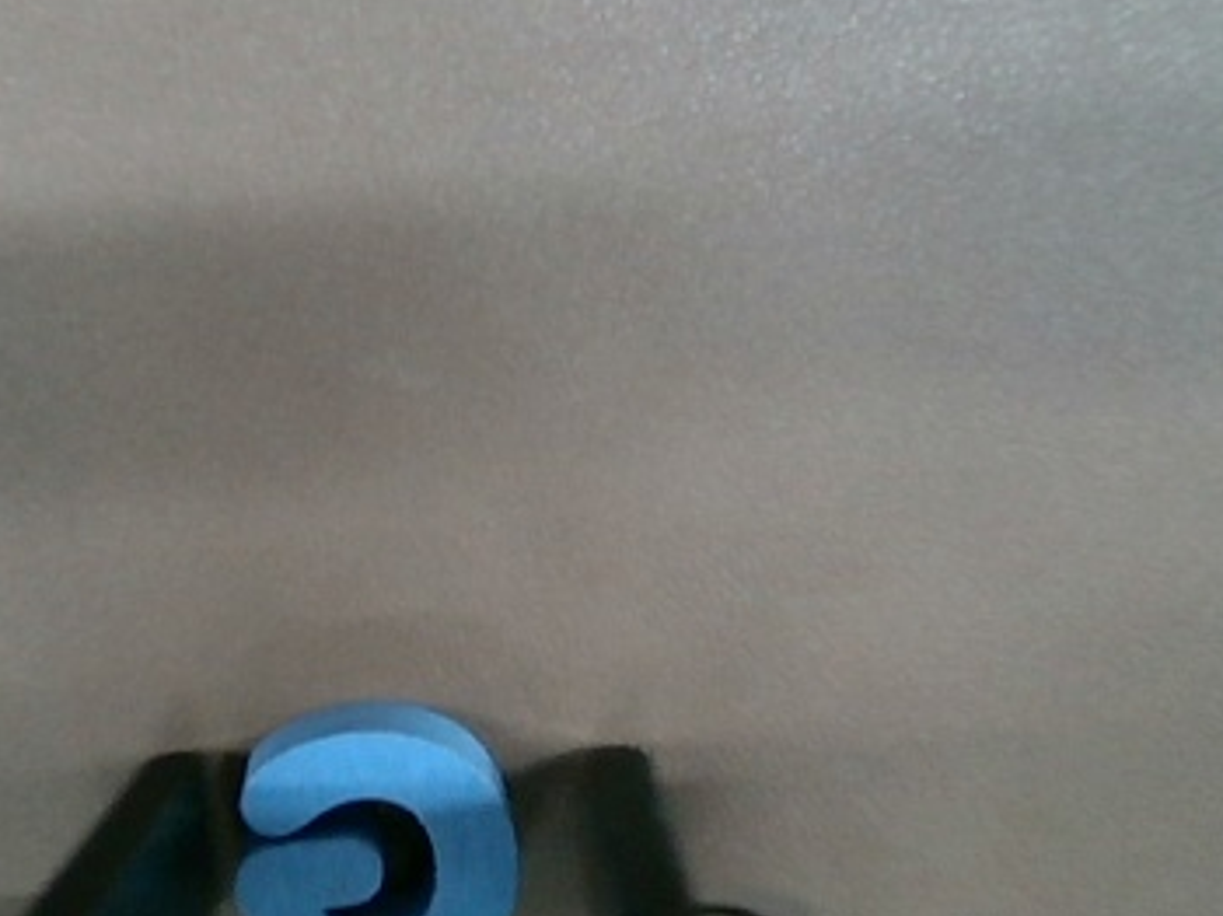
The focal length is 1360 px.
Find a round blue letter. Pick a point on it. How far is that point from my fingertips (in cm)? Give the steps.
Where the fingertips would meet: pixel (390, 820), depth ~ 16.4 cm
Round blue letter: pixel (368, 858), depth ~ 14.8 cm
Ahead = object depth - fingertip depth = 14.8 - 16.4 = -1.6 cm
Right of the fingertips ~ -0.1 cm
Down from the fingertips ~ -0.2 cm
Distance = sqrt(ahead**2 + right**2 + down**2) = sqrt((-1.6)**2 + (-0.1)**2 + (-0.2)**2) = 1.6 cm
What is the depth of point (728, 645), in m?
0.15
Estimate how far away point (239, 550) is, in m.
0.15
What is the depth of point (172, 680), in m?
0.15
